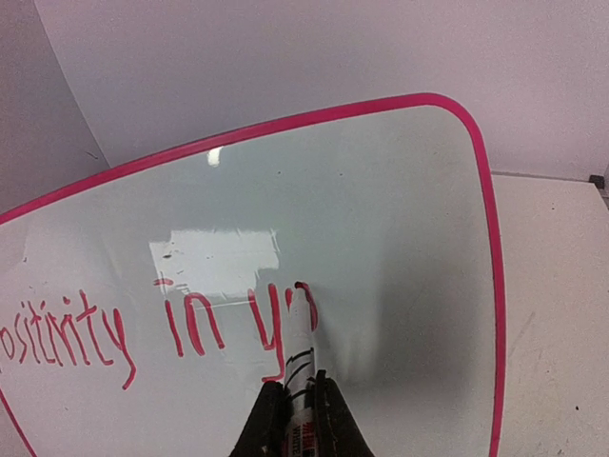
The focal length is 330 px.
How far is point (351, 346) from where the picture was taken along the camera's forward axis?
0.134 meters

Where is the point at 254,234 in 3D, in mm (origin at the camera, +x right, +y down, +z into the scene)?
(-18, 2, 133)

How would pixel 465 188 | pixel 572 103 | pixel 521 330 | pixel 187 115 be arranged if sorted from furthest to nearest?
pixel 187 115 → pixel 572 103 → pixel 521 330 → pixel 465 188

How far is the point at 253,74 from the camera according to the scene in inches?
20.49

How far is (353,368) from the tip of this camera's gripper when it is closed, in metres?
0.048

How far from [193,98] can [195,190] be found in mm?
547

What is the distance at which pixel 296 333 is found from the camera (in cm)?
11.3

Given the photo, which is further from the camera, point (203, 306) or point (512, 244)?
point (512, 244)

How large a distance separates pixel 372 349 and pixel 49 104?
2.943 feet

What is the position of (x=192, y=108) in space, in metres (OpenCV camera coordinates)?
(-0.213, -0.246, 0.611)

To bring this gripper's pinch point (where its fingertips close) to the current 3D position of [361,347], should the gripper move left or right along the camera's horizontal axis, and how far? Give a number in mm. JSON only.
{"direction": "right", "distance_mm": 25}

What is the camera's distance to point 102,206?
13.7cm

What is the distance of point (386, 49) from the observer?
0.419m

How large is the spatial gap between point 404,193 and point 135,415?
18.2 centimetres

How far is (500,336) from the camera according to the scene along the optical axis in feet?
0.416

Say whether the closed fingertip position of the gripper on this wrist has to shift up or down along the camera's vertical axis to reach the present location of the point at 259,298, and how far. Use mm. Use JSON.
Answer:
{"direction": "up", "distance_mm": 22}

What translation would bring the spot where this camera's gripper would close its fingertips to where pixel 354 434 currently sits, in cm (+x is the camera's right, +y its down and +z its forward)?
(1.1, -0.3, -2.8)

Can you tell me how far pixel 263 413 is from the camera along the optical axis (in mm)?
75

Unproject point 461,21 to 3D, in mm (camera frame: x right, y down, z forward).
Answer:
(224, -285, 349)

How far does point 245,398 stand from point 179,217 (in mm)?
91

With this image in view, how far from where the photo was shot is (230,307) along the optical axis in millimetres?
139

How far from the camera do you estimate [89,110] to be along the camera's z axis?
70.7 centimetres

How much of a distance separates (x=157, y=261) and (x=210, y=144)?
0.057 meters

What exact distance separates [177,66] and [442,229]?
1.972ft

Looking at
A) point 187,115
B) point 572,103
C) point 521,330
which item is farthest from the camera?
point 187,115

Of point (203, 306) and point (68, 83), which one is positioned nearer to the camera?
point (203, 306)

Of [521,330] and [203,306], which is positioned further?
[521,330]
